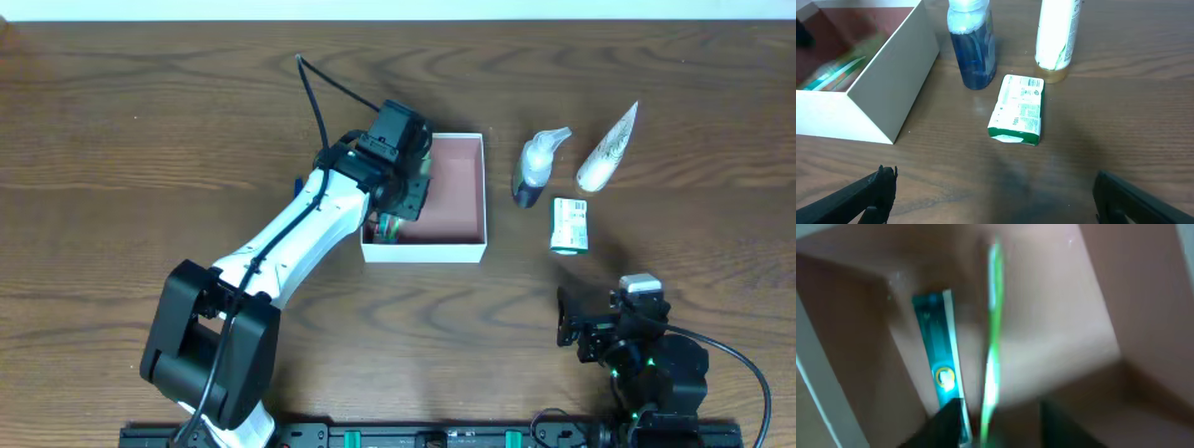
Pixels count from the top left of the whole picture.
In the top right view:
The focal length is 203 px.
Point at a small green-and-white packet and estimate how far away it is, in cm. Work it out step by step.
Location: (1018, 108)
Edge pixels: (995, 106), (1042, 112)
Apparent span = √((1042 - 995)² + (112 - 106)²) = 47 px
Real span ≈ 5.3 cm
Depth = focal length × real span / apparent span = 203 × 5.3 / 47 = 22.9 cm
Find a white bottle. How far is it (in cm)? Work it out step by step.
Location: (1057, 31)
Edge pixels: (1036, 37), (1074, 43)
Apparent span = √((1074 - 1036)² + (43 - 37)²) = 38 px
Real span ≈ 4.5 cm
Depth = focal length × real span / apparent span = 203 × 4.5 / 38 = 24.0 cm
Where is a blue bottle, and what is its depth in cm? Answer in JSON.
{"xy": [973, 50], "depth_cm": 23.9}
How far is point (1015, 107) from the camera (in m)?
0.231
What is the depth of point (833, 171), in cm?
23.0
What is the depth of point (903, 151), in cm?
23.9
